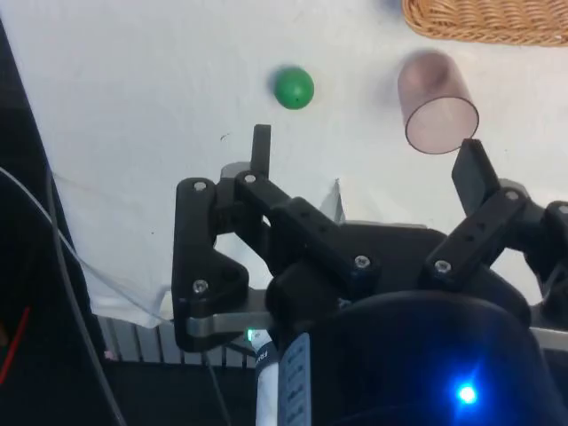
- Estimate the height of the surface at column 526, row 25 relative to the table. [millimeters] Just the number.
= 45
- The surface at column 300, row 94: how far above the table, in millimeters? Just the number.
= 35
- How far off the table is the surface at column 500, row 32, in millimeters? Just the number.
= 56
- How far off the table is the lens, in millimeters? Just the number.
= 527
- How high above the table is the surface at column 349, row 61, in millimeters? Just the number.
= 0
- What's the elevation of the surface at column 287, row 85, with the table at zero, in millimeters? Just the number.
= 31
